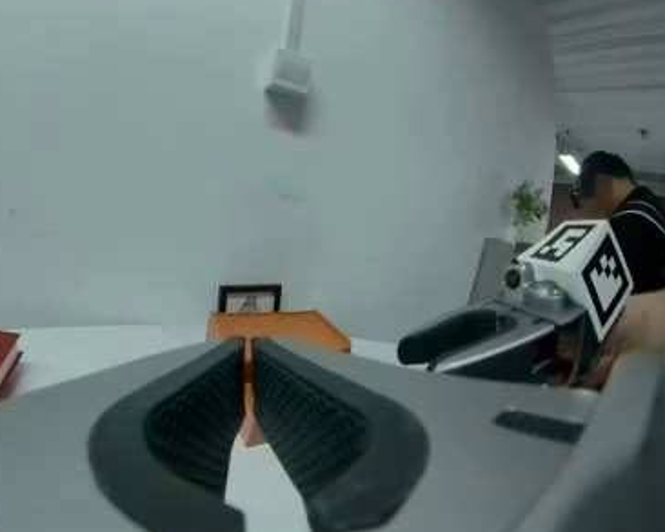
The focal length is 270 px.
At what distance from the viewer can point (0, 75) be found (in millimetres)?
168

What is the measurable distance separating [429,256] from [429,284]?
105 millimetres

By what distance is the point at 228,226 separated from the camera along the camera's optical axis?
536 millimetres

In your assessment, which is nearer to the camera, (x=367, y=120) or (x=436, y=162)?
(x=367, y=120)

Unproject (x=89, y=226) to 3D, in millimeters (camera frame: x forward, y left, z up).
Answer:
(372, 441, 57)

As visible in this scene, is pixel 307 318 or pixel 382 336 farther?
pixel 382 336

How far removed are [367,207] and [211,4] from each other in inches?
24.28

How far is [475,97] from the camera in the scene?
928mm

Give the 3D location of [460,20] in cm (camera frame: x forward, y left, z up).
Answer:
(80.4, -56.2, 85.7)

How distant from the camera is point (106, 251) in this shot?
1.328ft

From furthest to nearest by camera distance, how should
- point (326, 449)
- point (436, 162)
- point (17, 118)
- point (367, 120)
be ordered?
point (436, 162) > point (367, 120) > point (17, 118) > point (326, 449)

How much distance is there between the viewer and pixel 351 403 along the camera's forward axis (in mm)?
72

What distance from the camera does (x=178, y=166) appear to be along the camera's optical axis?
1.435 ft

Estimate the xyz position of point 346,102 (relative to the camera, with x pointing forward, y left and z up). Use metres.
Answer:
(0.611, -0.054, 0.391)

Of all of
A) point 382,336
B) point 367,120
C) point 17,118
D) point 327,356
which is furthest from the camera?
point 382,336

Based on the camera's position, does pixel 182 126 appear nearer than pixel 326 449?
No

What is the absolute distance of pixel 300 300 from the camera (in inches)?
27.85

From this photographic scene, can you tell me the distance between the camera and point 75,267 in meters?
0.38

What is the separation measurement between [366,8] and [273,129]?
46.3 cm

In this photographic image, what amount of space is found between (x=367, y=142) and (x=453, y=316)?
539mm

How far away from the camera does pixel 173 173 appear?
43.5 centimetres

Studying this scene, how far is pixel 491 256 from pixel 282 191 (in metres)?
0.98

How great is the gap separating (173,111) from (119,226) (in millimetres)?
252
